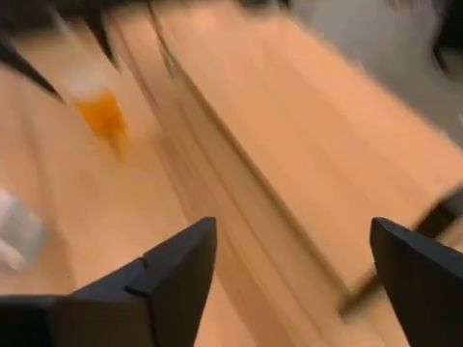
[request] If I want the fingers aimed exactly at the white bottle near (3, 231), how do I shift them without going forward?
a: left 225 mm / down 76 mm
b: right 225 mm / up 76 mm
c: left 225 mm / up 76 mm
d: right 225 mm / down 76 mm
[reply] a: left 225 mm / down 76 mm
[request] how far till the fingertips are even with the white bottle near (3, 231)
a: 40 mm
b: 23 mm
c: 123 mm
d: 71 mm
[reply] c: 123 mm
